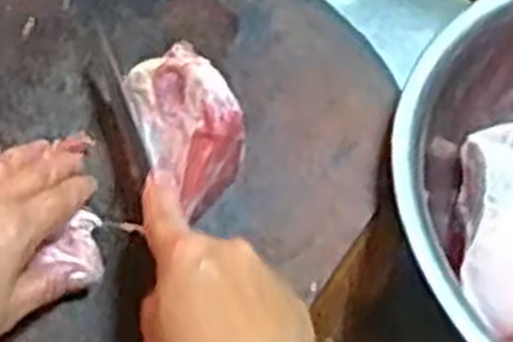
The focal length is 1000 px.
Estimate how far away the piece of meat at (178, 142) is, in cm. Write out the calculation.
Edge pixels: (138, 62), (214, 202)
Actual span: about 9.4 cm
Span in the image = sqrt((214 - 138)^2 + (202 - 62)^2) = 159 px
Distance from the camera = focal length * actual span / span in the image = 1000 * 9.4 / 159 = 59.1 cm
